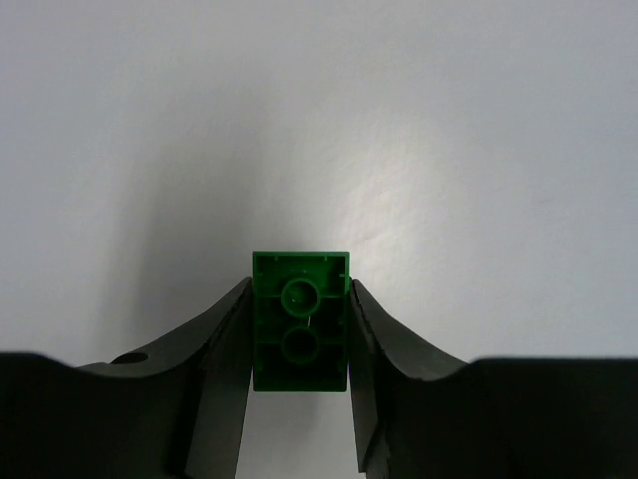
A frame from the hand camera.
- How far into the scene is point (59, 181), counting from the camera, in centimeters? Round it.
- 20 centimeters
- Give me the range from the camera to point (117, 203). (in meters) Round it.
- 0.20 meters
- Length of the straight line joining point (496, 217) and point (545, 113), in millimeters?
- 63 millimeters
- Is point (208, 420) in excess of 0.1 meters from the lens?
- no
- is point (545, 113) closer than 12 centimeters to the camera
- no
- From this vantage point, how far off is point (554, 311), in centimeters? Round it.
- 22 centimeters
